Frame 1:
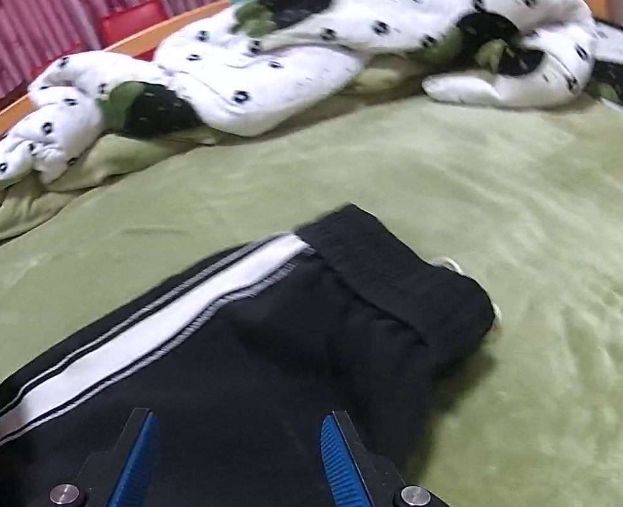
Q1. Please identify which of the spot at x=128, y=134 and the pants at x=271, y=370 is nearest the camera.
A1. the pants at x=271, y=370

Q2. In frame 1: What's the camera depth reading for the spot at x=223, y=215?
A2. 45.4 cm

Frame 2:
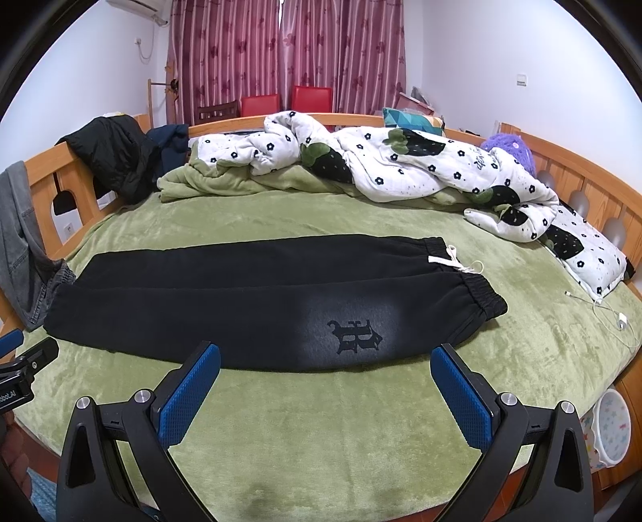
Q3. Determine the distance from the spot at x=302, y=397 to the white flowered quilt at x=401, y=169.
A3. 72.0 cm

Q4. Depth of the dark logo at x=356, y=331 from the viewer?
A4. 33.9 cm

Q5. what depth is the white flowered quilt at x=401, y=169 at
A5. 72.7 cm

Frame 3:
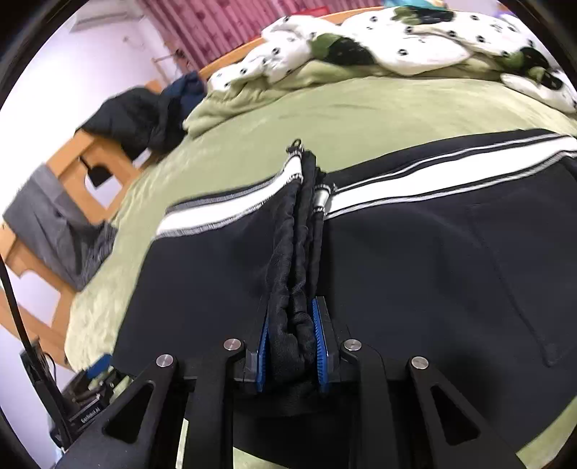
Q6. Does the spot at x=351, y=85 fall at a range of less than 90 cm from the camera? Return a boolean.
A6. true

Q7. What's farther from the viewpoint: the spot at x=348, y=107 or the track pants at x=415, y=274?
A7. the spot at x=348, y=107

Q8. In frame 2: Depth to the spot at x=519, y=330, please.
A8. 34.8 cm

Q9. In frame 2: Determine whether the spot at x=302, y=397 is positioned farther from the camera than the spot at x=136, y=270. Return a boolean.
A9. false

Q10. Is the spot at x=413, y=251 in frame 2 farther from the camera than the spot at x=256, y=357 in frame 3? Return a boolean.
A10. true

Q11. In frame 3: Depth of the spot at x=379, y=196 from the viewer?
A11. 19.2 cm

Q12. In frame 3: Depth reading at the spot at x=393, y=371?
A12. 6.6 cm

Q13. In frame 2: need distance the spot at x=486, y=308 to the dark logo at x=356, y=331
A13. 21.9 cm

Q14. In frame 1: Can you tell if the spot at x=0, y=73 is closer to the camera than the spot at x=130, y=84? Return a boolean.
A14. false

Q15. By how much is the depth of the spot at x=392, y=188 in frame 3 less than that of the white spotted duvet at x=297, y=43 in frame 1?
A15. 42.6 cm

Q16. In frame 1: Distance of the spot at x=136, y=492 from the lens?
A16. 7.3 cm

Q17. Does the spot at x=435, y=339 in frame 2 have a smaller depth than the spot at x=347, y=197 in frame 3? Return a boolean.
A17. false

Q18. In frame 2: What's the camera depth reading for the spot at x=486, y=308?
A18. 33.9 cm

